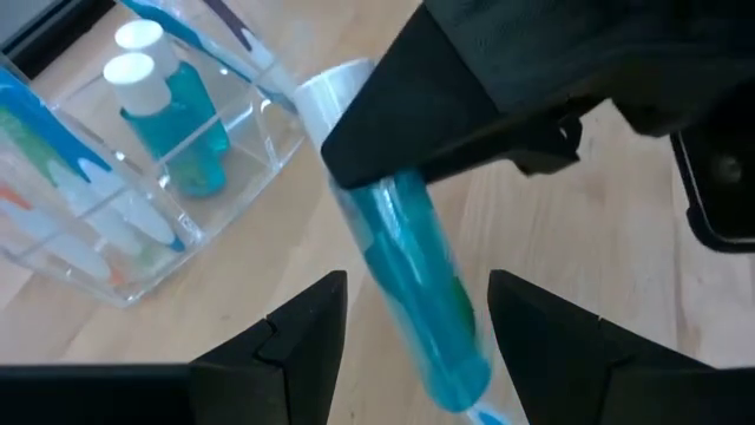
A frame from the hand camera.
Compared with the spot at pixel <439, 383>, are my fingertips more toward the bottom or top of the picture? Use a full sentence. The fingertips are nearer the top of the picture than the spot at pixel <439, 383>.
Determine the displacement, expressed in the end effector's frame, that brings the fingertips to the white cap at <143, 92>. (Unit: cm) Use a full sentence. You'd move 12.3 centimetres to the left, 4.9 centimetres up and 9.2 centimetres forward.
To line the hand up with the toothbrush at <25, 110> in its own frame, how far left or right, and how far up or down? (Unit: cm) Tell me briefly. It's 16.4 centimetres to the left and 4.3 centimetres up.
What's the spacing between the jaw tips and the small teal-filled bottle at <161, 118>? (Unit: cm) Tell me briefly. It measures 16.2 centimetres.
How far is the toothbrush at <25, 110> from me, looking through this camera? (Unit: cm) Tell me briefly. Roughly 16.4 centimetres.
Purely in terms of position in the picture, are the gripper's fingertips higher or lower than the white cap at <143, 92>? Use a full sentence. In the picture, the gripper's fingertips appear lower than the white cap at <143, 92>.
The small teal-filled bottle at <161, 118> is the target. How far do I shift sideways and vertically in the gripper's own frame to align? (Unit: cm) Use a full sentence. Move the gripper 12.2 centimetres to the left and 3.6 centimetres up.
